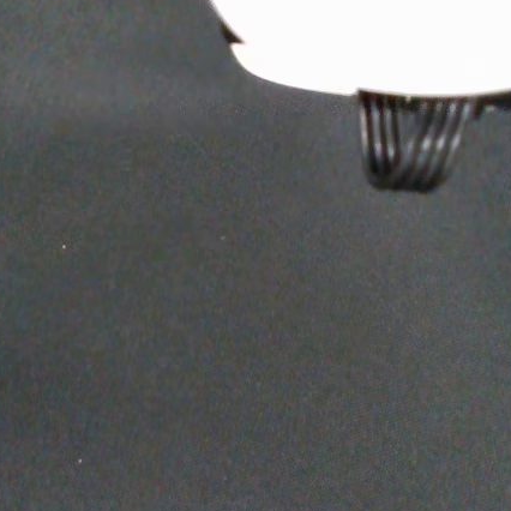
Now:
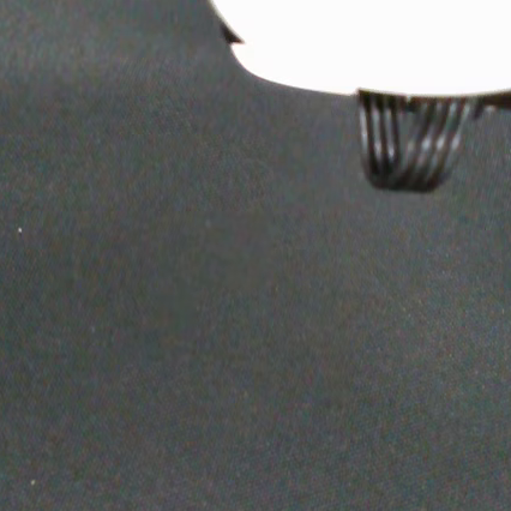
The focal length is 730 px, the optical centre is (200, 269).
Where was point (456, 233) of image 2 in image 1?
[440, 242]
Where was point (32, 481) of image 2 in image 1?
[79, 461]
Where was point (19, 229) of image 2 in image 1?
[63, 246]
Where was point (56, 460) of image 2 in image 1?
[99, 440]
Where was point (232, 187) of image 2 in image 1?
[243, 206]
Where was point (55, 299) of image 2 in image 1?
[95, 305]
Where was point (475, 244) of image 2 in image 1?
[457, 251]
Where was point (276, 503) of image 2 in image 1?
[286, 475]
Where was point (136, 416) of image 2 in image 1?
[165, 403]
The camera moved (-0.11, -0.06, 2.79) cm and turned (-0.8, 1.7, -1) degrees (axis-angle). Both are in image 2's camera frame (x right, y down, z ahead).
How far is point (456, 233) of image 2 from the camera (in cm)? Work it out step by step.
Same point in image 1: (440, 242)
Lens distortion: small
With the camera's turn undone = (440, 242) rotated by (0.8, -1.7, 1) degrees = (417, 236)
Disparity in x = 417 − 456 = -39 px
Pixels from centre = 417 − 200 = 217 px
Depth = (focal length × move right − pixels from centre × move ahead) / disparity = (730 × (-0.11) − 217 × 2.79) / (-39) = (-80.3 − 605.43) / (-39) = -685.73 / (-39) = 17.6 cm
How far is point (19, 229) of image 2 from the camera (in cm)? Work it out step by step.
Same point in image 1: (63, 246)
Lens distortion: small
With the camera's turn undone = (63, 246) rotated by (0.8, -1.7, 1) degrees = (41, 233)
Disparity in x = 41 − 19 = 22 px
Pixels from centre = 41 − 200 = -159 px
Depth = (focal length × move right − pixels from centre × move ahead) / disparity = (730 × (-0.11) − (-159) × 2.79) / 22 = (-80.3 − (-443.61)) / 22 = 363.31 / 22 = 16.5 cm
